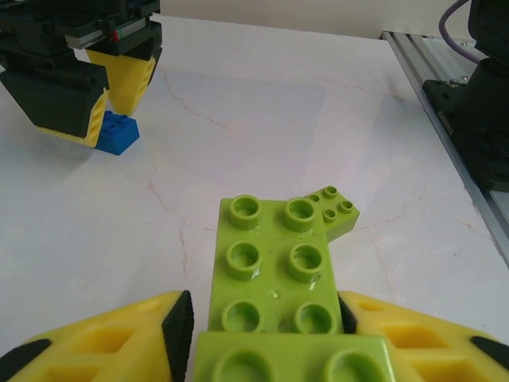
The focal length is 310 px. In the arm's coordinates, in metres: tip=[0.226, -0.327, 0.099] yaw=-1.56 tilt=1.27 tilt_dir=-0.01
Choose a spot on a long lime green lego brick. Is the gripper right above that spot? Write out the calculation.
Long lime green lego brick: at (231, 357)
Spot straight below the gripper: (260, 306)
Gap right in the picture ≈ -0.007 m
Gap up in the picture ≈ -0.025 m
Picture right, in the arm's axes = (cos(yaw), sin(yaw)) = (cos(-1.56), sin(-1.56)) = (0.011, -1.000)
Picture up, in the arm's axes = (-sin(yaw), cos(yaw)) = (1.000, 0.011)
Move = gap right × picture right + gap up × picture up = -0.007 × (0.011, -1.000) + (-0.025) × (1.000, 0.011) = (-0.025, 0.007) m
Target = tip + move = (0.226, -0.327) + (-0.025, 0.007) = (0.201, -0.320) m
Length of the move = √((-0.025)² + 0.007²) = 0.026 m
Lined up (within 0.02 m)? 0.026 ≥ 0.02, so no
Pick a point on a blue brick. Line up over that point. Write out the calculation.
Blue brick: at (119, 134)
Spot straight below the gripper: (260, 306)
Gap right in the picture ≈ -0.114 m
Gap up in the picture ≈ 0.180 m
Picture right, in the arm's axes = (cos(yaw), sin(yaw)) = (cos(-1.56), sin(-1.56)) = (0.011, -1.000)
Picture up, in the arm's axes = (-sin(yaw), cos(yaw)) = (1.000, 0.011)
Move = gap right × picture right + gap up × picture up = -0.114 × (0.011, -1.000) + 0.180 × (1.000, 0.011) = (0.179, 0.116) m
Target = tip + move = (0.226, -0.327) + (0.179, 0.116) = (0.405, -0.211) m
Length of the move = √(0.179² + 0.116²) = 0.213 m
Lined up to begin with (within 0.02 m)? 0.213 ≥ 0.02, so no
